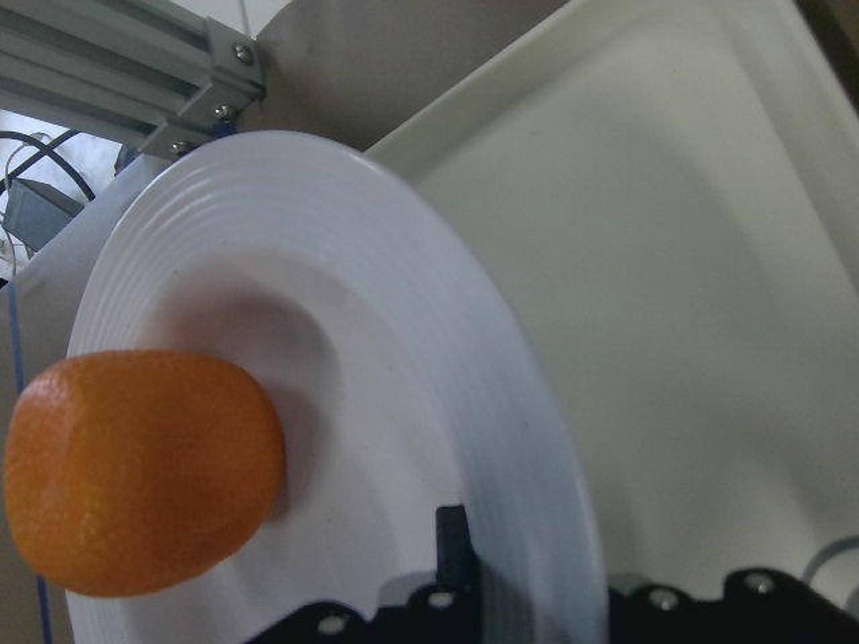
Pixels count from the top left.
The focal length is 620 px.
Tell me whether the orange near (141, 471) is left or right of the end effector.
Left
